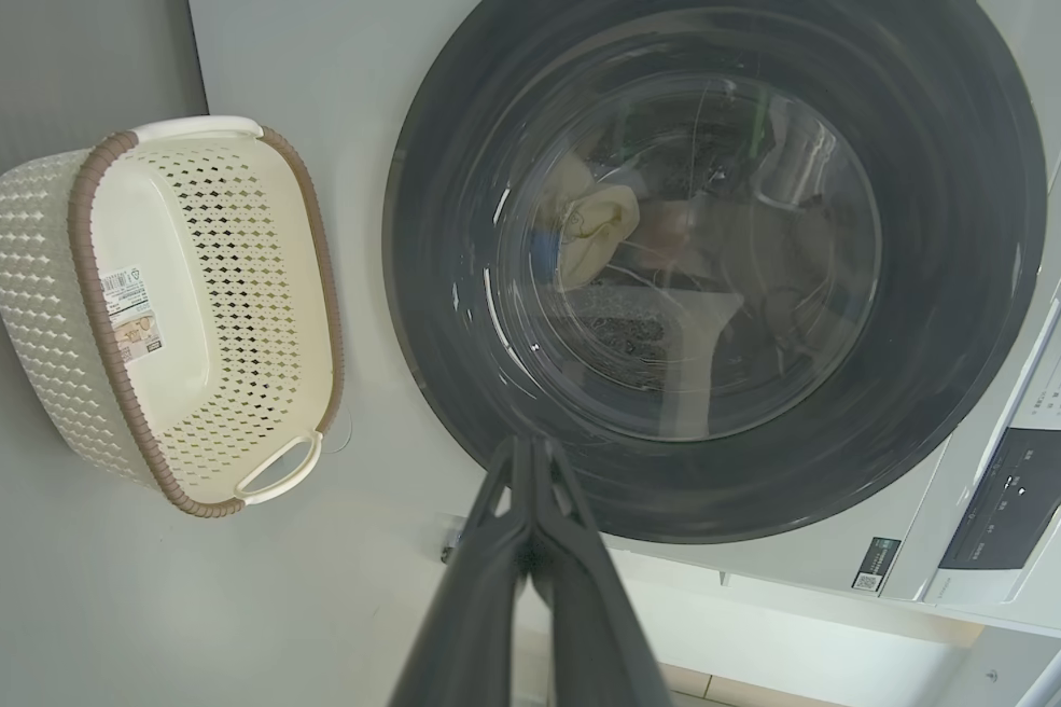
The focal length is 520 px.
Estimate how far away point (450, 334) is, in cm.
46.3
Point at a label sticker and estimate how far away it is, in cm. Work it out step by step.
Position in the image: (123, 283)
Edges: (118, 271), (144, 354)
Apparent span = √((144 - 118)² + (354 - 271)²) = 87 px
Actual span ≈ 7.7 cm
Distance = focal length · actual span / apparent span = 520 · 7.7 / 87 = 46.0 cm
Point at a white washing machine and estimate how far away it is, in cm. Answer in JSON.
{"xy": [773, 244], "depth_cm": 42.4}
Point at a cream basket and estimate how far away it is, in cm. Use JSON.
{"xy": [152, 238], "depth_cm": 46.0}
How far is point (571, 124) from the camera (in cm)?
40.6
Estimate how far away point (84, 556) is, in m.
0.444
